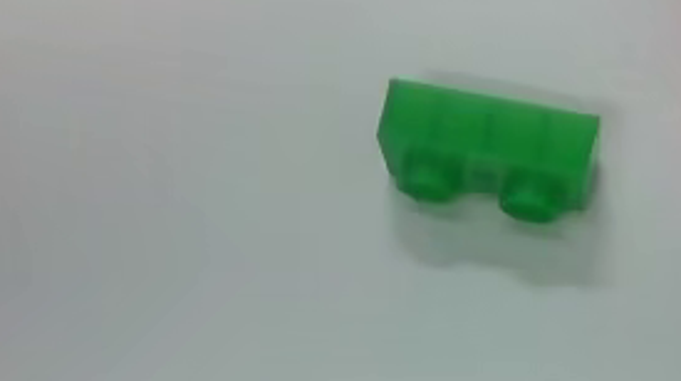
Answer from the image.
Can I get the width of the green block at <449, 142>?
0.014 m
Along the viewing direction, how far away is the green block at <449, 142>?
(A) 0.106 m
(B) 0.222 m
(B)
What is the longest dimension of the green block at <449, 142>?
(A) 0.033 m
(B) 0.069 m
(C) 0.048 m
(A)
